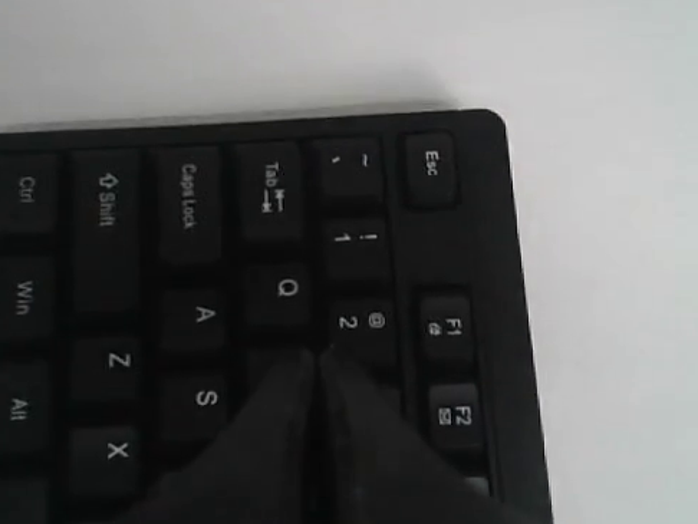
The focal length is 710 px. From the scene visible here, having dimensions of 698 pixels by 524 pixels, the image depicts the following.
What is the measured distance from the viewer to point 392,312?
0.157 meters

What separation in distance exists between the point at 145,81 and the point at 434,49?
0.077m

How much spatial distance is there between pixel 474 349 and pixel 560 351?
0.105 feet

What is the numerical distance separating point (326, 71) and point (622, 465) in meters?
0.122

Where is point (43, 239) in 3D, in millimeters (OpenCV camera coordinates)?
(-68, -5, 155)

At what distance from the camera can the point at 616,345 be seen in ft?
0.590

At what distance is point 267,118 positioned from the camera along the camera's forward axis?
0.600 feet

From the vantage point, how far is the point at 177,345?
152 millimetres

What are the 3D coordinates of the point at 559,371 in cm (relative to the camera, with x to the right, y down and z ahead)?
(5.1, 2.6, 17.7)

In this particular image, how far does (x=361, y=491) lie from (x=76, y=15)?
0.160 m

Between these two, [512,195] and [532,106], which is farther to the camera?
[532,106]

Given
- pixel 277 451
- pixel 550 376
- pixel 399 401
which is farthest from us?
pixel 550 376

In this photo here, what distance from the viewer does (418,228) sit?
16.2 cm

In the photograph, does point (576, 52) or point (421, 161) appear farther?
point (576, 52)

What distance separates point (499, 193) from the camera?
6.54 inches

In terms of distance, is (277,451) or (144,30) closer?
(277,451)

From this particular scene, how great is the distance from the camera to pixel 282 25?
0.188m

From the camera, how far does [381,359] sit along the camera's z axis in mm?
155

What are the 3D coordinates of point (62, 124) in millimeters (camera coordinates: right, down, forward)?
(-74, -35, 178)

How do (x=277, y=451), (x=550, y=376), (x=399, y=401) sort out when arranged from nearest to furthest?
(x=277, y=451), (x=399, y=401), (x=550, y=376)

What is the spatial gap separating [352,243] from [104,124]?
74 millimetres

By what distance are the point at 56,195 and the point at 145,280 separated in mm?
29

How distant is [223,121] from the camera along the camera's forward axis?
0.596 ft
